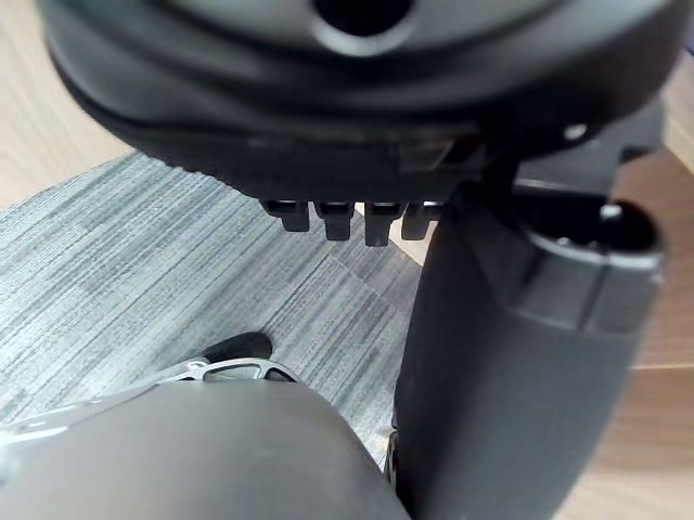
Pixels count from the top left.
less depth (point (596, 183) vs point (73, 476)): Point (596, 183)
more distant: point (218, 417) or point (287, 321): Point (287, 321)
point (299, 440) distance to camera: 89 millimeters
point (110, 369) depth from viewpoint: 498 millimeters
